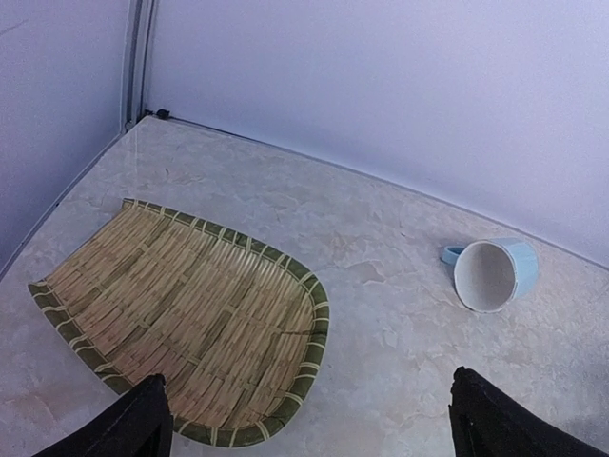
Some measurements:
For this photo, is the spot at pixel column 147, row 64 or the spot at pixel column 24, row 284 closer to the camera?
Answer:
spot at pixel column 24, row 284
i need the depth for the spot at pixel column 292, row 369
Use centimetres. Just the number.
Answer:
21.9
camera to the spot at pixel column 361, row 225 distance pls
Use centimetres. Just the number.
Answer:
40.4
